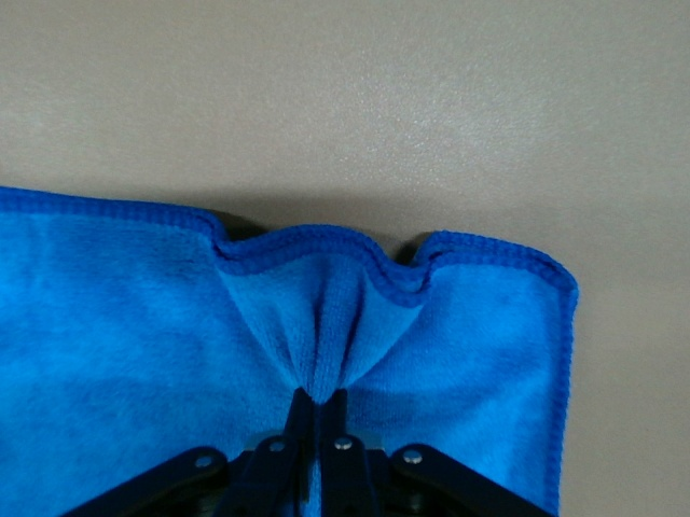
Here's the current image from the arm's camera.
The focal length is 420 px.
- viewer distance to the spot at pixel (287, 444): 5 inches.
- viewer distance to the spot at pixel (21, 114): 6 inches.
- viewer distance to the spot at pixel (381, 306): 6 inches.
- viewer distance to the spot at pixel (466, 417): 6 inches.
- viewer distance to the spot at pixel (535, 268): 6 inches.
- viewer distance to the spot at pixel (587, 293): 6 inches.
